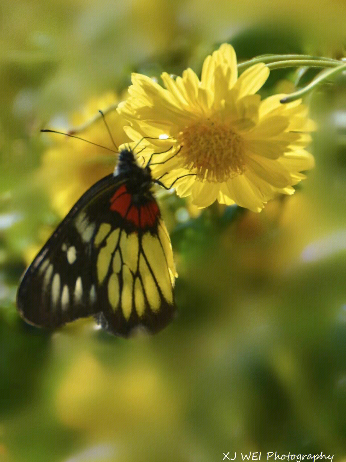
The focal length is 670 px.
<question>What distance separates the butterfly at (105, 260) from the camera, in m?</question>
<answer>0.16 m.</answer>
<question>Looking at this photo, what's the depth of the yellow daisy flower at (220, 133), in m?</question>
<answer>0.14 m.</answer>
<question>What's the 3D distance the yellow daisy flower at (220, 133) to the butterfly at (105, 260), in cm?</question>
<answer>4 cm.</answer>
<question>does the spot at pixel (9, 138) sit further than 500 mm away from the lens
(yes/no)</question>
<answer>No.</answer>
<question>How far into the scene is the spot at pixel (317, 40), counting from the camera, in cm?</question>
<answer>18 cm.</answer>
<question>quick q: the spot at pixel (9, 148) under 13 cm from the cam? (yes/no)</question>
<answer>No.</answer>
